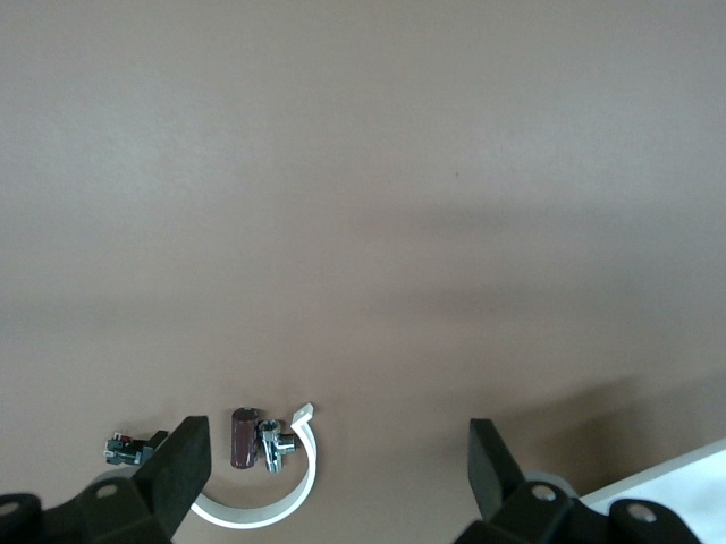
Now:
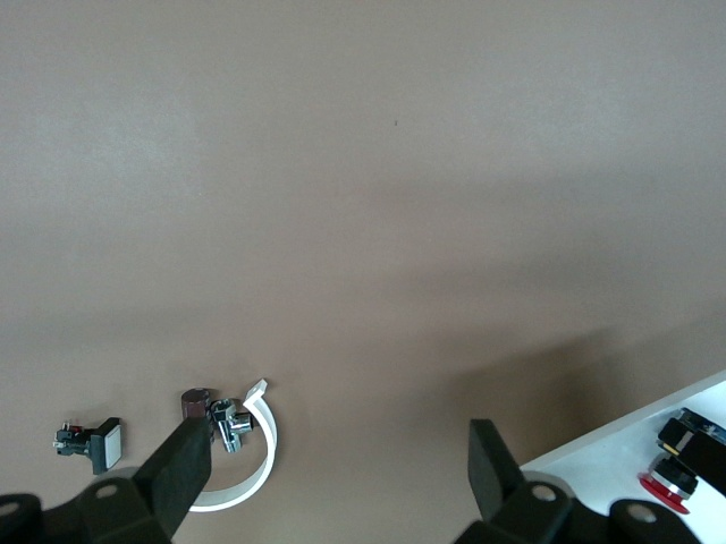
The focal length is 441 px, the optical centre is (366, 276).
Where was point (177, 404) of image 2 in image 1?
[227, 421]
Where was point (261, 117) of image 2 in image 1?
[335, 158]
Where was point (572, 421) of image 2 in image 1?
[597, 463]
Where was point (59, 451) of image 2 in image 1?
[108, 460]
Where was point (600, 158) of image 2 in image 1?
[642, 217]
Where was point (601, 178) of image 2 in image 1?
[641, 236]
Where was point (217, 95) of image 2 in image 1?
[297, 136]
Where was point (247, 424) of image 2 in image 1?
[291, 446]
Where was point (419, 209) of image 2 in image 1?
[472, 253]
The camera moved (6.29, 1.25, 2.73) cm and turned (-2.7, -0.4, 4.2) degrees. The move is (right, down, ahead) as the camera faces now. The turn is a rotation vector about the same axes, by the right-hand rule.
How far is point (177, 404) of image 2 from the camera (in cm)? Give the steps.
Same point in image 1: (227, 421)
Lens distortion: small
Without the rotation = (227, 421) rotated by (2.7, 0.4, -4.2) degrees = (242, 407)
Parallax in x = 242 - 177 = 65 px
Pixels from centre = 242 - 366 = -124 px
Depth = (focal length · move right - pixels from centre · move ahead) / parallax = (441 · 6.29 - (-124) · 2.73) / 65 = (2773.89 - (-338.52)) / 65 = 3112.41 / 65 = 47.9 cm
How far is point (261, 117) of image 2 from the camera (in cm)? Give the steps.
Same point in image 1: (335, 158)
Lens distortion: small
Without the rotation = (335, 158) rotated by (2.7, 0.4, -4.2) degrees = (328, 138)
Parallax in x = 328 - 261 = 67 px
Pixels from centre = 328 - 366 = -38 px
Depth = (focal length · move right - pixels from centre · move ahead) / parallax = (441 · 6.29 - (-38) · 2.73) / 67 = (2773.89 - (-103.74)) / 67 = 2877.63 / 67 = 42.9 cm
